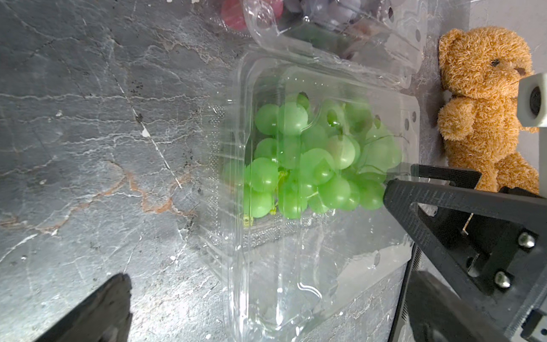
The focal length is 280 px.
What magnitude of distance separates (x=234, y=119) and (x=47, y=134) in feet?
0.319

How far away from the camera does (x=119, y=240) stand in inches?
5.72

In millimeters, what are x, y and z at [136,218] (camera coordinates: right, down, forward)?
(-70, 22, 150)

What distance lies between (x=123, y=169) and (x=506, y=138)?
0.531 m

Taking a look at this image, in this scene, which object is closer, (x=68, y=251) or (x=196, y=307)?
(x=68, y=251)

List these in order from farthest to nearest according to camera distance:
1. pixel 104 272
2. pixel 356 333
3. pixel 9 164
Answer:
pixel 356 333, pixel 104 272, pixel 9 164

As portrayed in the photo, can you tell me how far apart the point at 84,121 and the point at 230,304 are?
13.9 cm

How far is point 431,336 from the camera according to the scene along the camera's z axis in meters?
0.092

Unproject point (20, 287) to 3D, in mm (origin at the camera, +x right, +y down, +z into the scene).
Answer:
(-103, 43, 121)

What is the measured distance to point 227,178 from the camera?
186 mm

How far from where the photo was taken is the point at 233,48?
17.7 centimetres

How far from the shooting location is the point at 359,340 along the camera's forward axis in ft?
1.106

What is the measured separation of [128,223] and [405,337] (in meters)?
0.430

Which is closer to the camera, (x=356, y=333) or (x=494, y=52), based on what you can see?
(x=356, y=333)

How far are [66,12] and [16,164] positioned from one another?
6.3 cm

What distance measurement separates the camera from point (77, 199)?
0.130 metres

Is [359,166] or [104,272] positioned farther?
[359,166]

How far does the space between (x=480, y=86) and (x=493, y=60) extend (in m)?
0.037

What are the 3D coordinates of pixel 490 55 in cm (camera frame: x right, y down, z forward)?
(32.1, -16.1, 40.7)

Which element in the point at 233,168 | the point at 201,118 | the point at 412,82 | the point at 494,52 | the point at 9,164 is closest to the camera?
the point at 9,164

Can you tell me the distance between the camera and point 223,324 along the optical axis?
199 mm

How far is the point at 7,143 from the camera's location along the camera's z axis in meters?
0.111

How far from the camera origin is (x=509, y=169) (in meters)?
0.454
